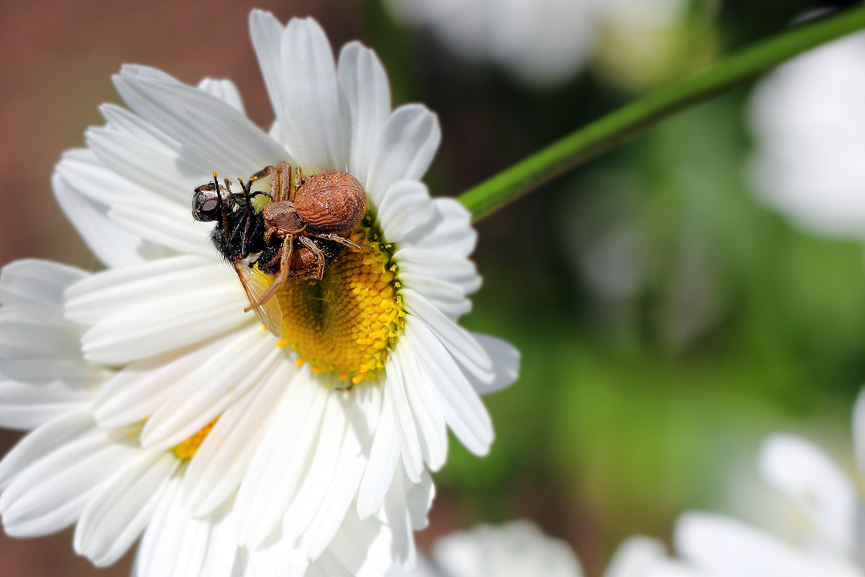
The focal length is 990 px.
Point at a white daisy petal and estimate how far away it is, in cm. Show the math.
Location: (279, 461)
Edges: (244, 544), (311, 380)
Span in pixels = √((311 − 244)² + (544 − 380)²) = 177 px
Real span ≈ 1.5 cm
Depth = focal length × real span ÷ span in pixels = 990 × 1.5 ÷ 177 = 8.4 cm
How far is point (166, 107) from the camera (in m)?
0.07
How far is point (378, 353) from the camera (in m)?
0.08
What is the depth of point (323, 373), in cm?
8.4
